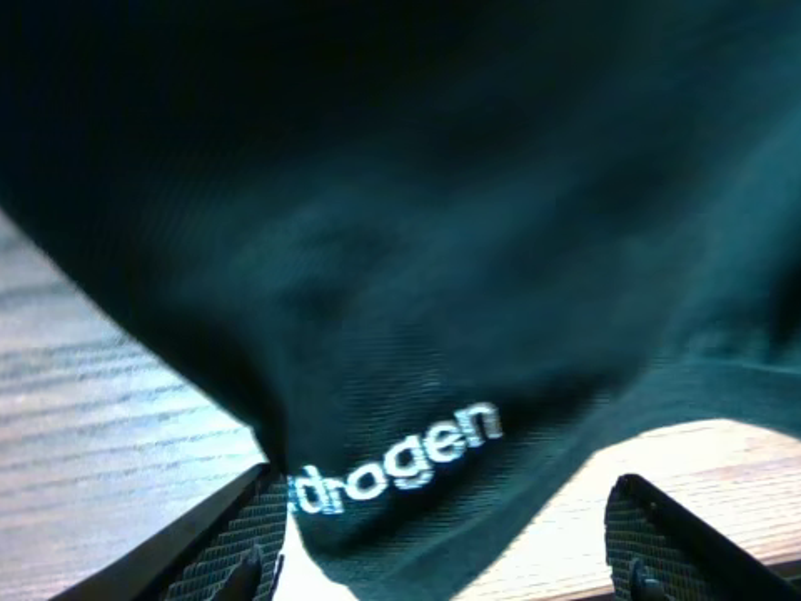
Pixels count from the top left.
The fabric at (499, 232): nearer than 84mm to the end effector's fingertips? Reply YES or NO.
YES.

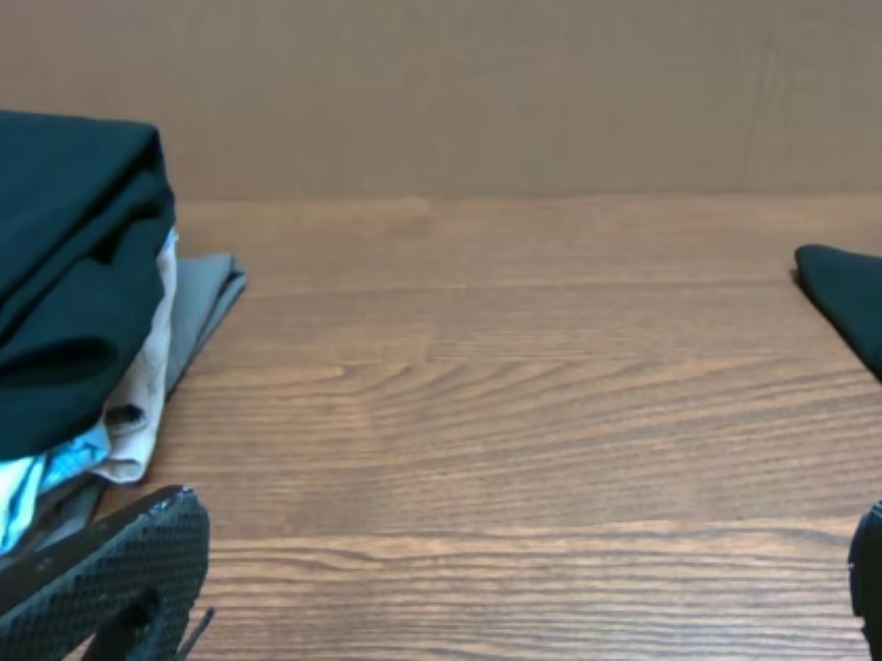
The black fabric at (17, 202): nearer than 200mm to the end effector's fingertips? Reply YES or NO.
NO.

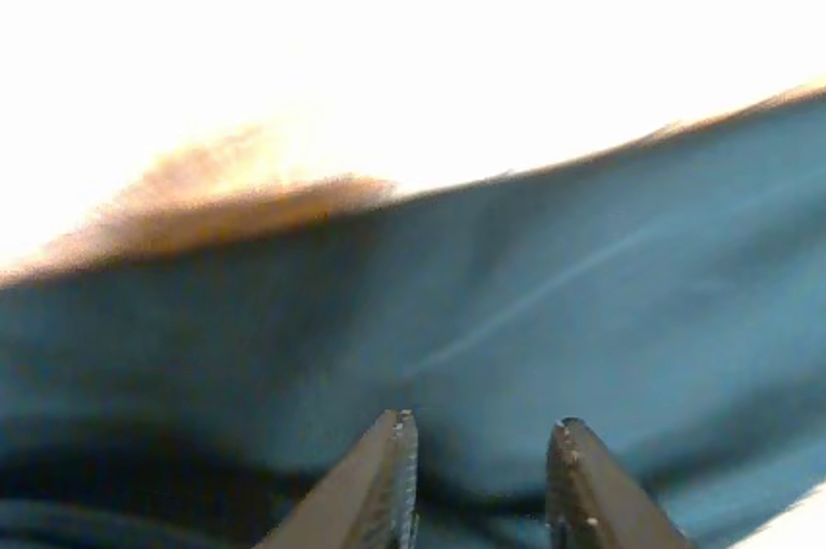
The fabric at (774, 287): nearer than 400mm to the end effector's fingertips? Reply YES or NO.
YES.

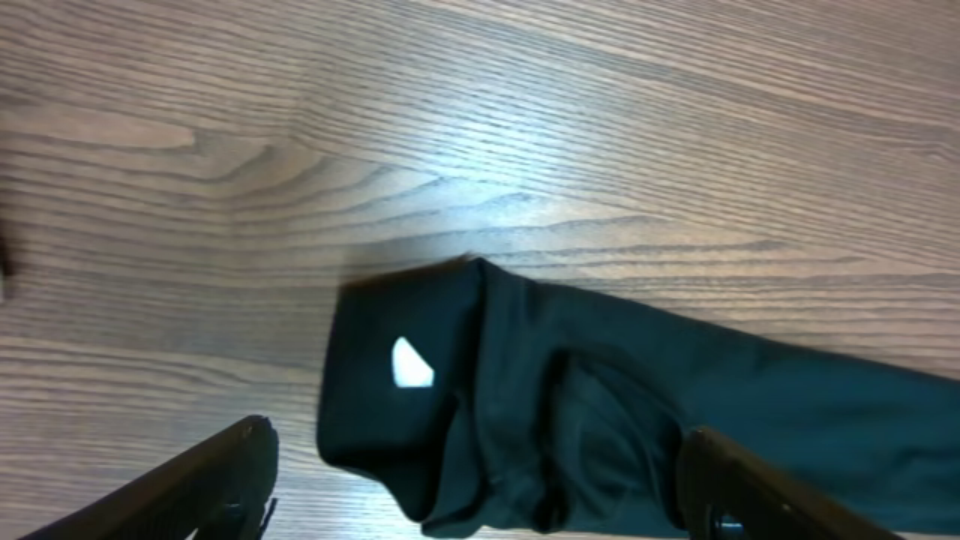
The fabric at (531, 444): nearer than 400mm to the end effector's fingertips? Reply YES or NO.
YES.

